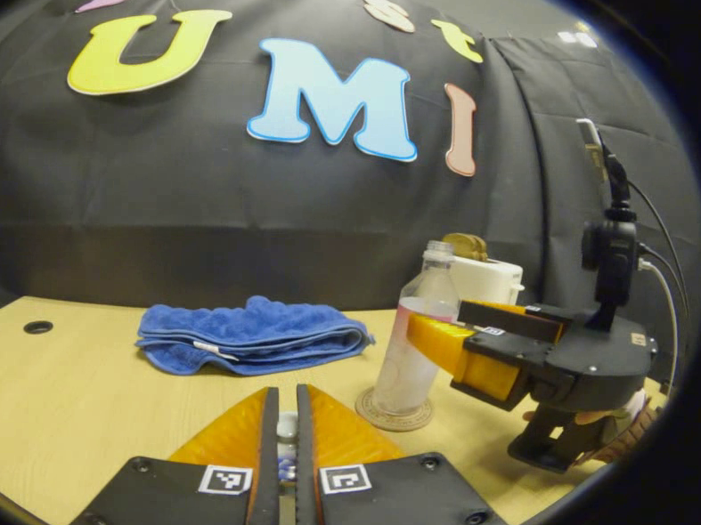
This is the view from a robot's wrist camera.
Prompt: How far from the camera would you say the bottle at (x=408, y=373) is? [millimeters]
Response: 257

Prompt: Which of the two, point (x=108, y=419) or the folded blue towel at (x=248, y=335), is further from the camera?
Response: folded blue towel at (x=248, y=335)

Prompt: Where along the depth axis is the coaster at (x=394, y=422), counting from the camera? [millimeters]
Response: 259

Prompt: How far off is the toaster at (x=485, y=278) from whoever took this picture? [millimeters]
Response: 463

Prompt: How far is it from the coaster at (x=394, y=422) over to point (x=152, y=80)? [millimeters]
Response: 715

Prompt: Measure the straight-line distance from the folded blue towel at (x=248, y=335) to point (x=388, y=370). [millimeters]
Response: 219

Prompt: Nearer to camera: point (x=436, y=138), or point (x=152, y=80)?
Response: point (x=152, y=80)

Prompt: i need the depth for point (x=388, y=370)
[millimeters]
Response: 269

